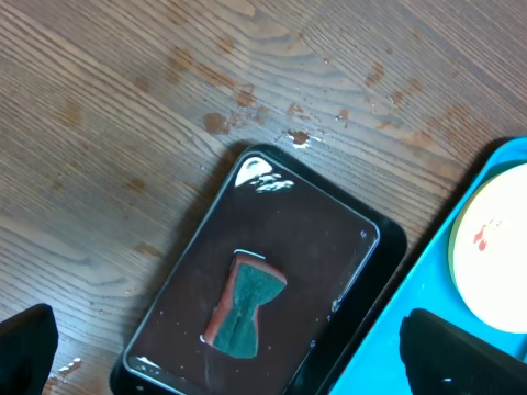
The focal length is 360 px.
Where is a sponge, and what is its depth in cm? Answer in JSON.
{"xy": [245, 305], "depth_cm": 34.2}
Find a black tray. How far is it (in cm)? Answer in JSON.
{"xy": [316, 232], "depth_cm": 36.3}
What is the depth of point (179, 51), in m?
0.33
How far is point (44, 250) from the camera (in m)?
0.34
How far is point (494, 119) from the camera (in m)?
0.38
